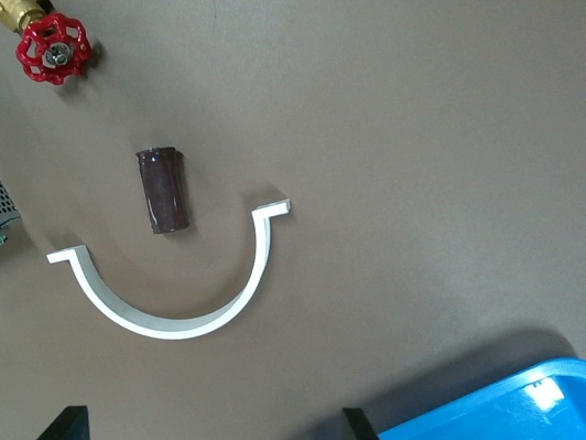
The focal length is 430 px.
> How wide is the brown capacitor, so I know how far to open the claw?
about 2.7 cm
> How far is the brown capacitor @ (161, 168) located from the white curved plastic clip @ (136, 320)?
about 12.8 cm
> Need the brown capacitor's length.
about 6.1 cm
> Out of the red handwheel and the white curved plastic clip, which one is the farther away?
the white curved plastic clip
